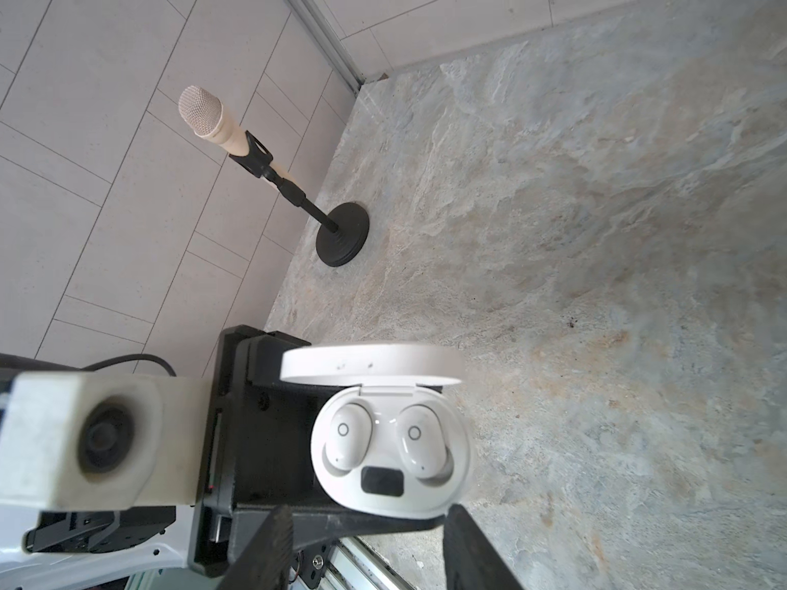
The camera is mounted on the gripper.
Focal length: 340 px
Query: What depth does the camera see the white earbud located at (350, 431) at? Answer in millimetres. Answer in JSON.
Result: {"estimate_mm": 115}
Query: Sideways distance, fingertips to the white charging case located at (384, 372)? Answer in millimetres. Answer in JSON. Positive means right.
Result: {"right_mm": 5}
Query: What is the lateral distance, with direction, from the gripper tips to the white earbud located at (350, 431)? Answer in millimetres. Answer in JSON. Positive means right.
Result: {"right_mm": -5}
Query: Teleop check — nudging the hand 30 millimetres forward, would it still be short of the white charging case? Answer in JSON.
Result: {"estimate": false}
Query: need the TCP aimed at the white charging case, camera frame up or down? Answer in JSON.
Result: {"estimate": "up"}
